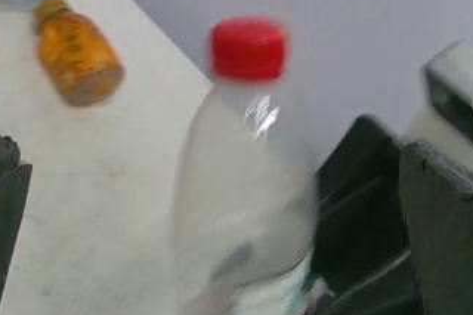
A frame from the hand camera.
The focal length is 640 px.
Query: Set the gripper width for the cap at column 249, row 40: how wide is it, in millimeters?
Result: To grasp the cap at column 249, row 40, the gripper must open about 30 mm.
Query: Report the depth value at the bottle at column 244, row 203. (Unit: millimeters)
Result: Seen from the camera, the bottle at column 244, row 203 lies at a depth of 267 mm.
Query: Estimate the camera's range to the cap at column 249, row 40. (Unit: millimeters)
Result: The range from the camera to the cap at column 249, row 40 is 253 mm.
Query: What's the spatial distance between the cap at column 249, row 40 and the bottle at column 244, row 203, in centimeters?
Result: The cap at column 249, row 40 and the bottle at column 244, row 203 sit about 6.8 cm from each other.
